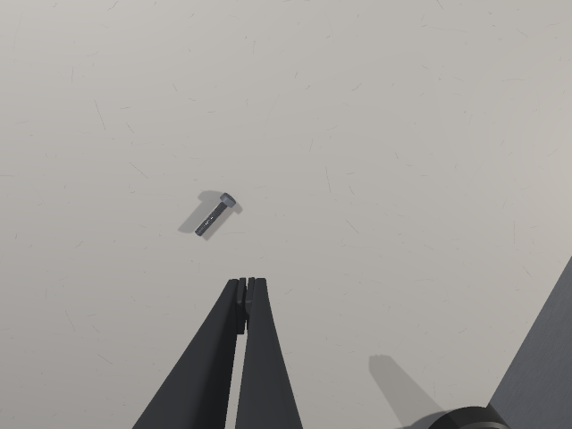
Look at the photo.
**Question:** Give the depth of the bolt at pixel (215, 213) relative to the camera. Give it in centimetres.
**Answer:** 24.0 cm

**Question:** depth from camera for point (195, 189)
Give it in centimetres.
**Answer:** 24.1 cm

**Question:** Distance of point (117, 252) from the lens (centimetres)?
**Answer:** 24.9 cm

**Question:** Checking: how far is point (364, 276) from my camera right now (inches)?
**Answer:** 10.9 in

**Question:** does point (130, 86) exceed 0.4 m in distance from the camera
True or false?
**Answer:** false

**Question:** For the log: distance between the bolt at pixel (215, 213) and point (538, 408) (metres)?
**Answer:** 1.991 m

